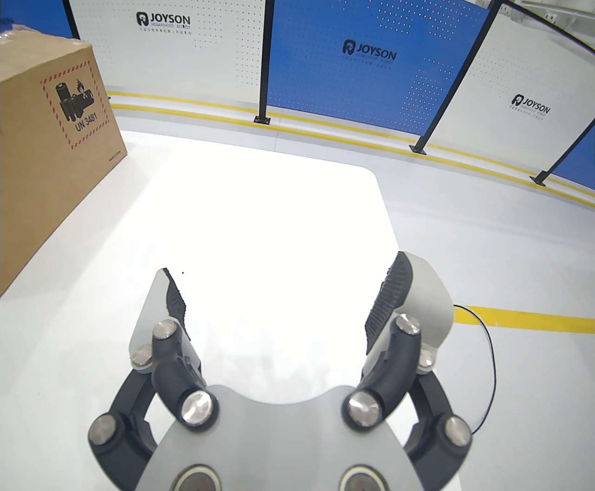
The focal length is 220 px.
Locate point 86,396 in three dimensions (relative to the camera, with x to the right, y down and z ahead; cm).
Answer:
(-17.9, 12.7, 18.4)

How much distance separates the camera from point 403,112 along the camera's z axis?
1914 mm

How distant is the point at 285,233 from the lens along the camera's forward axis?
33.0 centimetres

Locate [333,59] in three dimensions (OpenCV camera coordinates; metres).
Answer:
(0.298, -1.441, 1.649)

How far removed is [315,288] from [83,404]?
24.2 cm

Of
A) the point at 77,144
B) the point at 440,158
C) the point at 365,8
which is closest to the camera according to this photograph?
the point at 77,144

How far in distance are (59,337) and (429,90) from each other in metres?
2.471

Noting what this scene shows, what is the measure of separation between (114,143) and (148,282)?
10.31 inches

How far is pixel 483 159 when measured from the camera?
217.3cm

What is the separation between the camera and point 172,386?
0.221ft

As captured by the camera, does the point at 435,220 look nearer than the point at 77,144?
No

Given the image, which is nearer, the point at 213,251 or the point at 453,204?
the point at 213,251

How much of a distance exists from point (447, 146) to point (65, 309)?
9.084 feet

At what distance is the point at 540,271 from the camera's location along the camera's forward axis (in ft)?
4.354

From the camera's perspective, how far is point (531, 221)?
1.685 metres

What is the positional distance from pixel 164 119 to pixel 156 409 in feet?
6.946

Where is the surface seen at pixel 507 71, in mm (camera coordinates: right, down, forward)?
(1673, -1395, 1580)

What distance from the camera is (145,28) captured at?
150.0 centimetres

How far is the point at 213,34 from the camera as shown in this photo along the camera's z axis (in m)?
1.553

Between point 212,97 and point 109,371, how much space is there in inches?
90.06

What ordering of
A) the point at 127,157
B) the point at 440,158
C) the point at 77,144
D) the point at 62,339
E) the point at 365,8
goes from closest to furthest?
1. the point at 62,339
2. the point at 77,144
3. the point at 127,157
4. the point at 365,8
5. the point at 440,158

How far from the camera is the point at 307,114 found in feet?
6.661

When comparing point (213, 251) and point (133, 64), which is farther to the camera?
point (133, 64)
